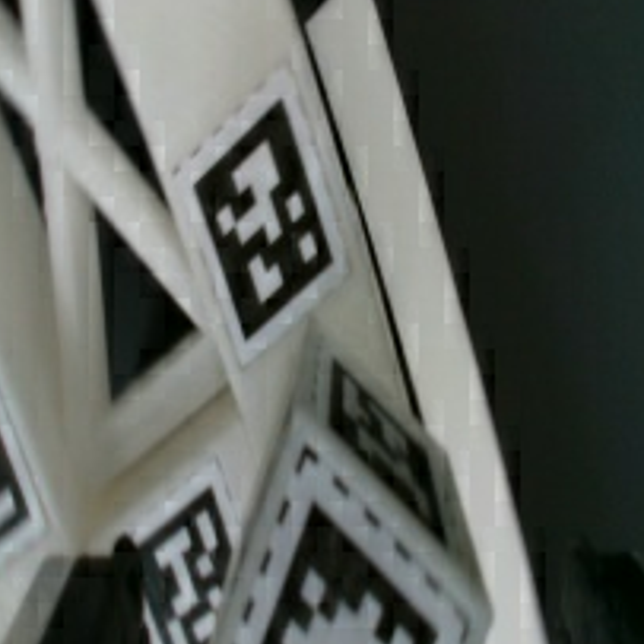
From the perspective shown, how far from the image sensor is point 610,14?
183 mm

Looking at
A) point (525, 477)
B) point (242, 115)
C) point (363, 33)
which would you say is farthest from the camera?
point (525, 477)

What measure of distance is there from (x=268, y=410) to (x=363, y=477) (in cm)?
3.9

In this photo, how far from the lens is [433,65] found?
0.613ft

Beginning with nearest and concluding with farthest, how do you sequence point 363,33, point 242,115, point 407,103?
1. point 242,115
2. point 363,33
3. point 407,103

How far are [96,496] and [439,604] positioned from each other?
8.0cm

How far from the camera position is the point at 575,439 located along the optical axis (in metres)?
0.21

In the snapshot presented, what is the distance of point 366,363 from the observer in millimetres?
99

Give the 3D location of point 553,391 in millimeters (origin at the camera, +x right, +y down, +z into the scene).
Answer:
(95, 16, 206)

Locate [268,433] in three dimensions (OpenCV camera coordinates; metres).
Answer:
(-0.011, 0.013, 0.102)

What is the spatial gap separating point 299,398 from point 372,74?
0.12 metres

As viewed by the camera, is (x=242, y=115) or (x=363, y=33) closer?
(x=242, y=115)

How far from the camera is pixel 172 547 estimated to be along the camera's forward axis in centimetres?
10.6

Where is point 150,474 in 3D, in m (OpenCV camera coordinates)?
(-0.037, 0.018, 0.108)

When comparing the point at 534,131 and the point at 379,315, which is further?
the point at 534,131

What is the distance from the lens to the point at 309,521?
0.07m

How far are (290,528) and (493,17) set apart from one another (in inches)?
6.16

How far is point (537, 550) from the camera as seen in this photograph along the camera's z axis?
0.22 metres

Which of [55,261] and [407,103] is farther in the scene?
[407,103]

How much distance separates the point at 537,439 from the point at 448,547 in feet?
0.52

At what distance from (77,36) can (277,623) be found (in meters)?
0.08

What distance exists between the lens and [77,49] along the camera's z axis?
0.351 ft

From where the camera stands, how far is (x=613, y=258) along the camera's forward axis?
0.648 feet
